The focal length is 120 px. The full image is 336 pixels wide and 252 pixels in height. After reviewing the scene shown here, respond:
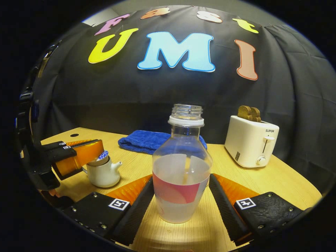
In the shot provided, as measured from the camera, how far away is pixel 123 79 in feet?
1.505

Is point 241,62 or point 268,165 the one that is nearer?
point 268,165

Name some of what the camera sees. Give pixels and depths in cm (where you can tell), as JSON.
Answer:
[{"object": "wooden bench", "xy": [272, 182]}, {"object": "white toaster", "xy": [251, 141], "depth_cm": 24.2}, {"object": "folded blue towel", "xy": [145, 140], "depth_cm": 41.2}]

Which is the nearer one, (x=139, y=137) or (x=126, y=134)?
(x=139, y=137)

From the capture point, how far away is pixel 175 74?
1.421ft

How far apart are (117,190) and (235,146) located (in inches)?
14.85

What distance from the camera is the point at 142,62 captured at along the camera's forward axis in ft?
1.412

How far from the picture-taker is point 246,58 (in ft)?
1.219

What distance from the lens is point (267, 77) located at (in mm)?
372

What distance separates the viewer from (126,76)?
17.84 inches

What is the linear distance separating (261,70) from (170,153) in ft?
2.290

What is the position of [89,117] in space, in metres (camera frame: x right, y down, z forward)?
(-0.483, -0.057, 0.549)

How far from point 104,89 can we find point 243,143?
2.153 ft

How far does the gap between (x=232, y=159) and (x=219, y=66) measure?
46.4 cm

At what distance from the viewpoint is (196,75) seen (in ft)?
1.401

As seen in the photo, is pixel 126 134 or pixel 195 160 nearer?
pixel 195 160

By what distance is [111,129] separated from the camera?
546 millimetres

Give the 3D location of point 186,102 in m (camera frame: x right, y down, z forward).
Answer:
(0.077, -0.116, 0.463)
